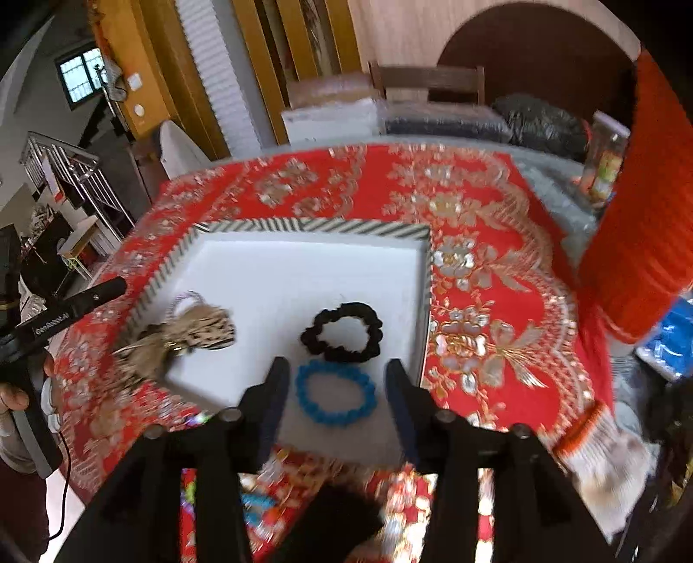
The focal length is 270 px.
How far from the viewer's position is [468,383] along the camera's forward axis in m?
0.19

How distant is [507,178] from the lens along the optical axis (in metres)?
0.35

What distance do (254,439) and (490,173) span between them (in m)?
0.49

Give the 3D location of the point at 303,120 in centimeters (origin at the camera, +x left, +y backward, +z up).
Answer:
(8.2, -58.5, 46.4)

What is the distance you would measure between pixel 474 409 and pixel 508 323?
9.1 centimetres

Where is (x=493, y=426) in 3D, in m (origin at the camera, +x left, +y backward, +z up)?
(-0.124, -0.162, -0.102)

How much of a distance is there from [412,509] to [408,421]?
0.13m

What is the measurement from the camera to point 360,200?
1.199ft

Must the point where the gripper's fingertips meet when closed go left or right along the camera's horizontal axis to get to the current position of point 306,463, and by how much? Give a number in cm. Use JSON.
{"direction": "left", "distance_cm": 2.2}

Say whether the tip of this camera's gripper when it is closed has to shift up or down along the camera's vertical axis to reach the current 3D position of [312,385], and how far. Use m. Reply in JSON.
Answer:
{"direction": "down", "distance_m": 0.038}

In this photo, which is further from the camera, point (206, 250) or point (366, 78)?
point (366, 78)

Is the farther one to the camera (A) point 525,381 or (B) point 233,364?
(B) point 233,364

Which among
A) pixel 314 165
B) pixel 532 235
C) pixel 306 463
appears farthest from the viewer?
pixel 314 165

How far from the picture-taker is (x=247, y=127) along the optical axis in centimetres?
98.6

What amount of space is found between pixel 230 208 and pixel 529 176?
21.93 inches

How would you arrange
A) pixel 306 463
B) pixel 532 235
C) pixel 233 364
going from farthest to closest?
pixel 532 235
pixel 233 364
pixel 306 463

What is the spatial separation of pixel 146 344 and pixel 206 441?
193 millimetres

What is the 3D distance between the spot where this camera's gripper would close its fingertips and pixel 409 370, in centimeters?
9.9

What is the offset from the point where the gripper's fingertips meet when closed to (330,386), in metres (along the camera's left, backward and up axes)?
(0.005, -0.080, -0.037)

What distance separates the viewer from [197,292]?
12.10 inches

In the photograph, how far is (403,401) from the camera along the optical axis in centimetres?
8.8

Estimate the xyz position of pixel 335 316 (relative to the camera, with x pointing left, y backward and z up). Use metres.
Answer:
(-0.001, -0.248, -0.019)

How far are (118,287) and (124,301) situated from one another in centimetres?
21.1

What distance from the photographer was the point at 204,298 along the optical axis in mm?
299

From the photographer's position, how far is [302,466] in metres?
0.17

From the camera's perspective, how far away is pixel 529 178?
1.166 feet
